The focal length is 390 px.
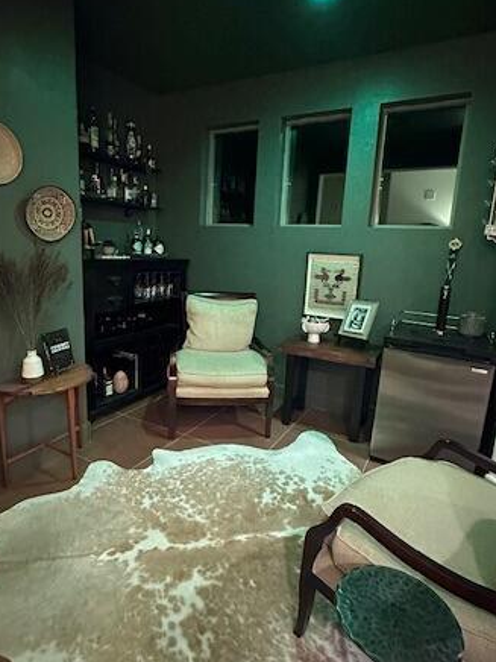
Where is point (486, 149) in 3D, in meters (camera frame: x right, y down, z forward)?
(1.62, -1.25, 2.74)

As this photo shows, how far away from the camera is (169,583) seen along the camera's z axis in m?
1.66

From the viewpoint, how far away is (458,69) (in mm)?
2710

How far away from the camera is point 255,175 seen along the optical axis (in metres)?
3.50

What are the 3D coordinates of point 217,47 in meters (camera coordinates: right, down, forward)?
(-0.23, -2.06, 2.80)

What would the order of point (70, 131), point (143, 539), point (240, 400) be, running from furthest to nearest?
point (240, 400)
point (70, 131)
point (143, 539)

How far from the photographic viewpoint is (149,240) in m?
3.77

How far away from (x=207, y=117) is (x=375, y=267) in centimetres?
207

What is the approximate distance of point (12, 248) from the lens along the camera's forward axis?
2.10 m

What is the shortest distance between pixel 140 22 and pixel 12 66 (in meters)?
0.96

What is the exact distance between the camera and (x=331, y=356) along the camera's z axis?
2903 millimetres

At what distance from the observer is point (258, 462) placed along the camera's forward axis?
2.60 m

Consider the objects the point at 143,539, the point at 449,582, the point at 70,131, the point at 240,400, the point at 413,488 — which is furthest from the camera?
the point at 240,400

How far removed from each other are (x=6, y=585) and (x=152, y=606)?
0.62 metres

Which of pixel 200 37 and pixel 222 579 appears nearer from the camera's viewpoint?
pixel 222 579

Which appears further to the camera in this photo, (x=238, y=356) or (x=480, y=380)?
(x=238, y=356)

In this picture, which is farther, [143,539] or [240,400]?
[240,400]

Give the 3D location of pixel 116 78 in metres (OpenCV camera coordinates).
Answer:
(-1.13, -2.15, 3.24)

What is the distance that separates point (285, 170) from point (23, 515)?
311 centimetres

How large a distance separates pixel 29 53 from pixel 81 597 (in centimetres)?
265

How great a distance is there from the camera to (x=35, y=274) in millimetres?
2160

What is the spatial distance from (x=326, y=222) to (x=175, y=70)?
1837 mm

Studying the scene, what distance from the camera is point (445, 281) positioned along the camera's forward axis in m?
2.85
